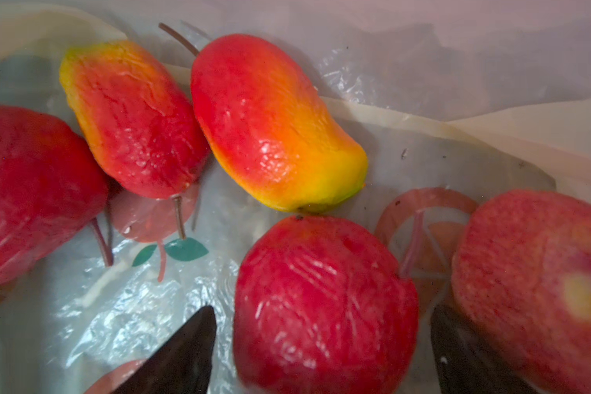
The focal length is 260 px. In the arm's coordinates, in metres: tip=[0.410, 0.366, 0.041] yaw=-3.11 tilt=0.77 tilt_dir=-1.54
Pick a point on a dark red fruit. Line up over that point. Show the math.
Dark red fruit: pixel (21, 192)
Where the gripper would land: (324, 315)
Error right in the image ~ -0.104 m
Error up in the image ~ 0.038 m
Image right, in the arm's axes = (cos(yaw), sin(yaw)) = (cos(-3.11), sin(-3.11)) = (-1.000, -0.032)
Image up, in the arm's axes = (-sin(yaw), cos(yaw)) = (0.032, -1.000)
Move = error right * image right + error up * image up = -0.104 * (-1.000, -0.032) + 0.038 * (0.032, -1.000) = (0.105, -0.035) m
Target = tip + move = (0.410, 0.366) + (0.105, -0.035) = (0.515, 0.331) m
Length of the move = sqrt(0.105**2 + (-0.035)**2) = 0.111 m
Lined up to begin with (within 0.02 m)? 0.111 >= 0.02, so no
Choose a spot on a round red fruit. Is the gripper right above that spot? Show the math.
Round red fruit: pixel (325, 283)
Where the gripper would land: (324, 315)
Error right in the image ~ 0.000 m
Error up in the image ~ 0.012 m
Image right, in the arm's axes = (cos(yaw), sin(yaw)) = (cos(-3.11), sin(-3.11)) = (-1.000, -0.032)
Image up, in the arm's axes = (-sin(yaw), cos(yaw)) = (0.032, -1.000)
Move = error right * image right + error up * image up = 0.000 * (-1.000, -0.032) + 0.012 * (0.032, -1.000) = (0.000, -0.012) m
Target = tip + move = (0.410, 0.366) + (0.000, -0.012) = (0.410, 0.354) m
Length of the move = sqrt(0.000**2 + (-0.012)**2) = 0.012 m
Lined up (within 0.02 m)? 0.012 < 0.02, so yes
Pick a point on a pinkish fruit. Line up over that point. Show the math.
Pinkish fruit: pixel (563, 290)
Where the gripper would land: (324, 315)
Error right in the image ~ 0.067 m
Error up in the image ~ 0.011 m
Image right, in the arm's axes = (cos(yaw), sin(yaw)) = (cos(-3.11), sin(-3.11)) = (-1.000, -0.032)
Image up, in the arm's axes = (-sin(yaw), cos(yaw)) = (0.032, -1.000)
Move = error right * image right + error up * image up = 0.067 * (-1.000, -0.032) + 0.011 * (0.032, -1.000) = (-0.067, -0.013) m
Target = tip + move = (0.410, 0.366) + (-0.067, -0.013) = (0.343, 0.353) m
Length of the move = sqrt((-0.067)**2 + (-0.013)**2) = 0.068 m
Lined up to begin with (within 0.02 m)? 0.068 >= 0.02, so no
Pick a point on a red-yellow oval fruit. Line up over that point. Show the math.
Red-yellow oval fruit: pixel (135, 120)
Where the gripper would land: (324, 315)
Error right in the image ~ -0.072 m
Error up in the image ~ 0.064 m
Image right, in the arm's axes = (cos(yaw), sin(yaw)) = (cos(-3.11), sin(-3.11)) = (-1.000, -0.032)
Image up, in the arm's axes = (-sin(yaw), cos(yaw)) = (0.032, -1.000)
Move = error right * image right + error up * image up = -0.072 * (-1.000, -0.032) + 0.064 * (0.032, -1.000) = (0.074, -0.062) m
Target = tip + move = (0.410, 0.366) + (0.074, -0.062) = (0.484, 0.304) m
Length of the move = sqrt(0.074**2 + (-0.062)**2) = 0.097 m
Lined up to begin with (within 0.02 m)? 0.097 >= 0.02, so no
